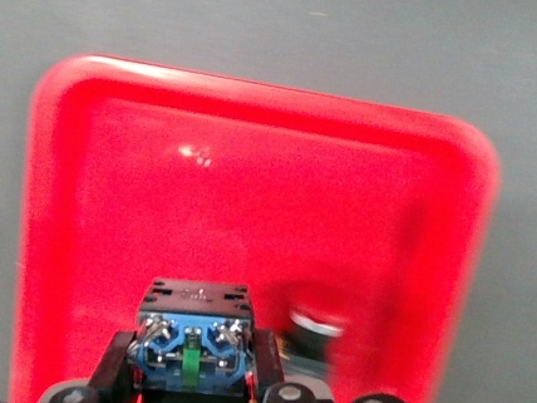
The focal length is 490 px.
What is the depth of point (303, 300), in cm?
31.6
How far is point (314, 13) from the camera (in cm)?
28.1
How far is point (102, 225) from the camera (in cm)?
31.6
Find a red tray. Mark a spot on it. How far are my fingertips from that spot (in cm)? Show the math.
Where the fingertips would meet: pixel (195, 378), depth ≈ 16.4 cm
Red tray: pixel (343, 205), depth ≈ 30.7 cm
Forward = object depth - fingertip depth = 30.7 - 16.4 = 14.3 cm
Right of the fingertips ≈ 8.4 cm
Down from the fingertips ≈ -5.6 cm
Straight-line distance = sqrt(forward^2 + right^2 + down^2) = sqrt(14.3^2 + 8.4^2 + (-5.6)^2) = 17.5 cm
